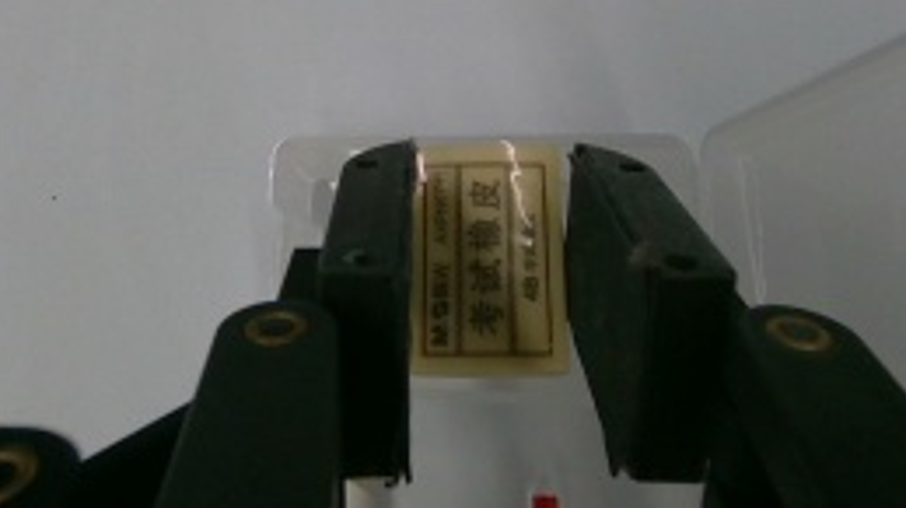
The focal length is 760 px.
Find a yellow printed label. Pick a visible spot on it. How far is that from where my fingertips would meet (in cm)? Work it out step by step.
Where the fingertips would meet: at (475, 195), depth ≈ 11.2 cm
Yellow printed label: at (491, 271), depth ≈ 8.9 cm
Forward = object depth − fingertip depth = 8.9 − 11.2 = -2.3 cm
Right of the fingertips ≈ 0.0 cm
Down from the fingertips ≈ 0.8 cm
Distance = √(forward² + right² + down²) = √((-2.3)² + 0.0² + 0.8²) = 2.4 cm
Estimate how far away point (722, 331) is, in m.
0.070
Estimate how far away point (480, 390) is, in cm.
13.5
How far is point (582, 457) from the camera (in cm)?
13.1
